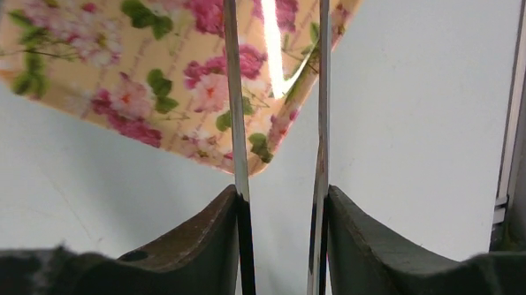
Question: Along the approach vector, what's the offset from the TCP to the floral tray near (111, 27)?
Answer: About 145 mm, forward only.

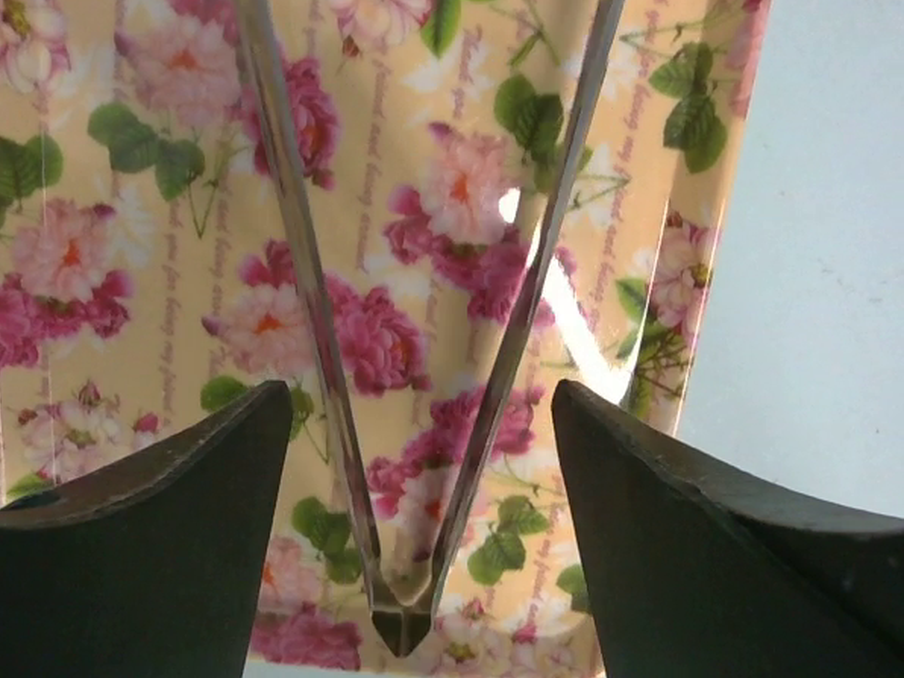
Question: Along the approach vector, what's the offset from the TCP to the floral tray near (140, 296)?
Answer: About 45 mm, forward only.

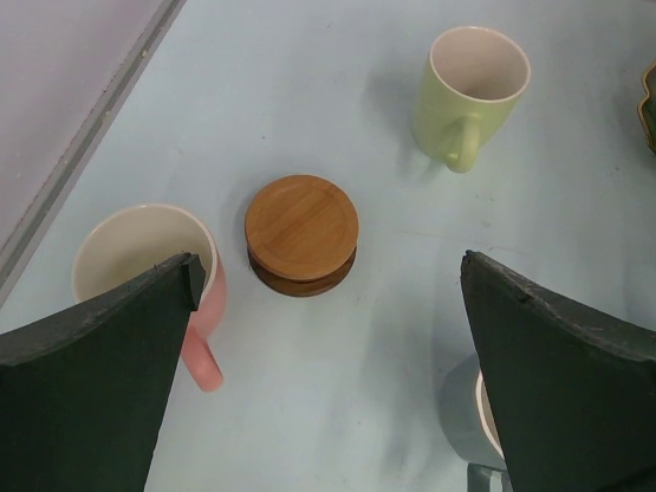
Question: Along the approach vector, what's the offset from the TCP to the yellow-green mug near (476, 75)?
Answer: About 269 mm, forward only.

